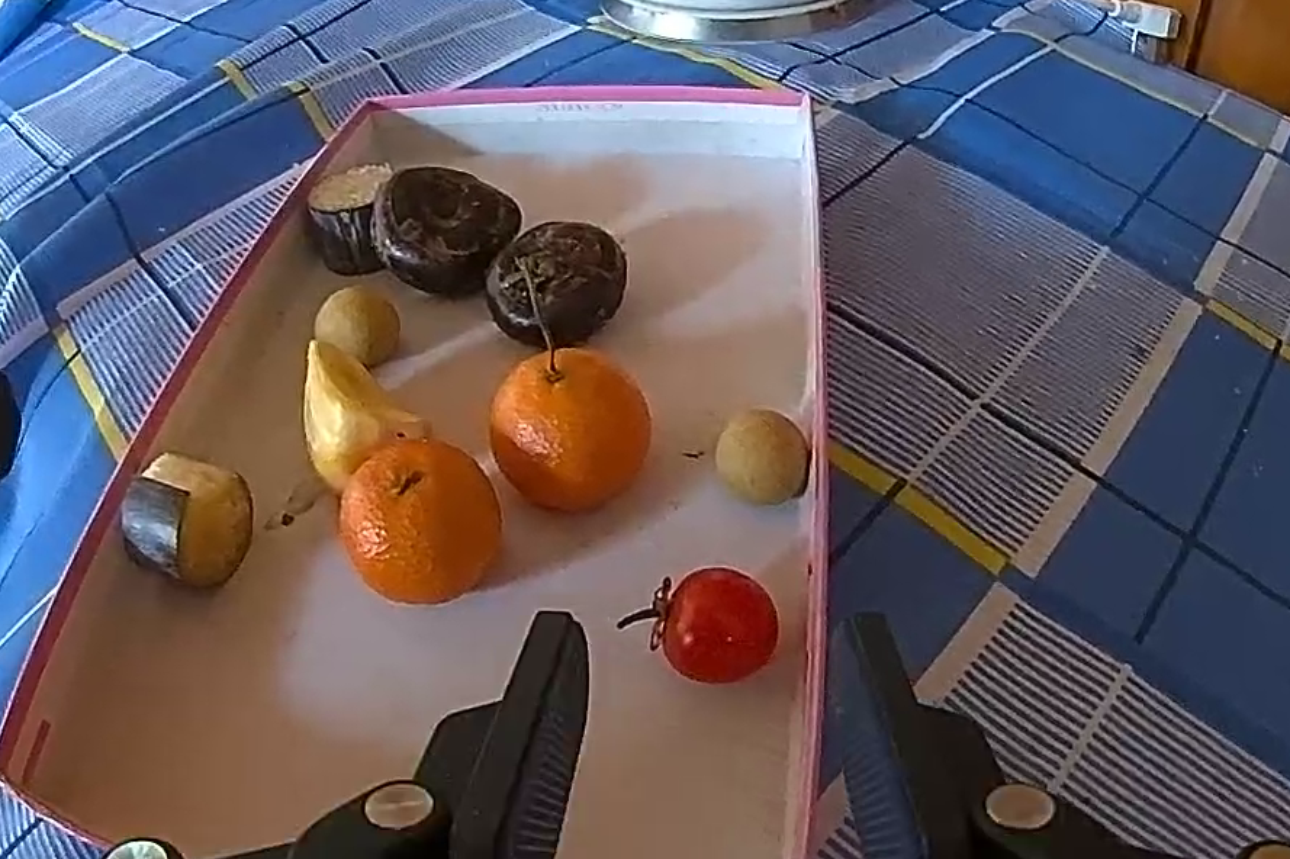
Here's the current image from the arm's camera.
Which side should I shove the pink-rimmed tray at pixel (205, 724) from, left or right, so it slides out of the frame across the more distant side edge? left
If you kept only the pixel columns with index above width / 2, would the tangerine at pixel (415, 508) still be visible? no
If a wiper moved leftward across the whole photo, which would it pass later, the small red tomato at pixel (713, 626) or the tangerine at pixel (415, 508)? the tangerine
